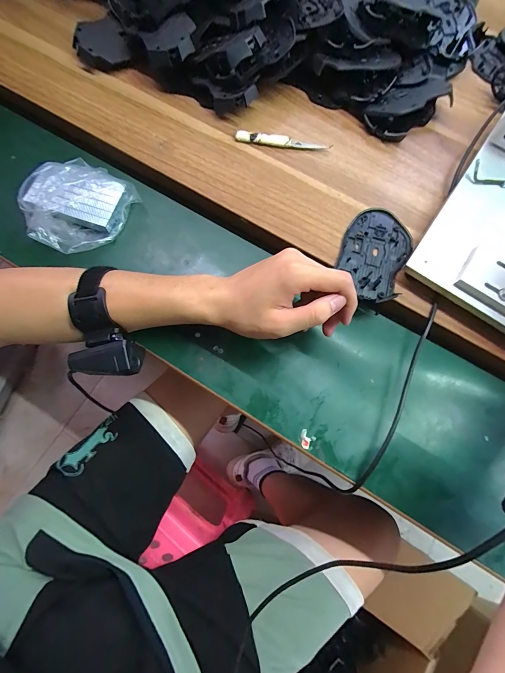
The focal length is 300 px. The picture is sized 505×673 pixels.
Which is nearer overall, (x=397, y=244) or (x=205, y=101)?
(x=397, y=244)

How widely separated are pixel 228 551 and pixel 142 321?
39.1cm

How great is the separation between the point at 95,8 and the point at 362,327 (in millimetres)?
555

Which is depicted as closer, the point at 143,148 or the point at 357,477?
the point at 357,477

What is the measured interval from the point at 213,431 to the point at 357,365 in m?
0.78

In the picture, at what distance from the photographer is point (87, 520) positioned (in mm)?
410

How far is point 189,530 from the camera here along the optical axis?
0.56 meters

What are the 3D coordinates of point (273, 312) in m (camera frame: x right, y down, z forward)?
(0.018, -0.020, 0.260)

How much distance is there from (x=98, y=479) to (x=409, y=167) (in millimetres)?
580

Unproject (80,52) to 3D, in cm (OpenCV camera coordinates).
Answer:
(-21.3, -35.2, 37.4)

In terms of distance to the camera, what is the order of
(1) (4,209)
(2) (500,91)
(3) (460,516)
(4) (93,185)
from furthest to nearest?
(2) (500,91) > (1) (4,209) > (4) (93,185) > (3) (460,516)

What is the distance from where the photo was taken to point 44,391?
1008 mm

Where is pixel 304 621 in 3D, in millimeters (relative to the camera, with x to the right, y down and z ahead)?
(65, 358, 384)

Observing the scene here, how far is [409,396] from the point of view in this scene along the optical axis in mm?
320

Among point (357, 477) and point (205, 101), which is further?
point (205, 101)

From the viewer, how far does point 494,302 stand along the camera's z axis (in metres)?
0.29

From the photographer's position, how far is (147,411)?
43.3 cm

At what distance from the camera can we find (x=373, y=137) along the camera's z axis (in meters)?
0.39

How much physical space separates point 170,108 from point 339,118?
21.8cm

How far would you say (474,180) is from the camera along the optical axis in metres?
0.34

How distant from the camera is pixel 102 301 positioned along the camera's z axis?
0.28 metres

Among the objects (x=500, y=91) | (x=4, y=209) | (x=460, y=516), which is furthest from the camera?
(x=500, y=91)

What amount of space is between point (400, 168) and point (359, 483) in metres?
0.37
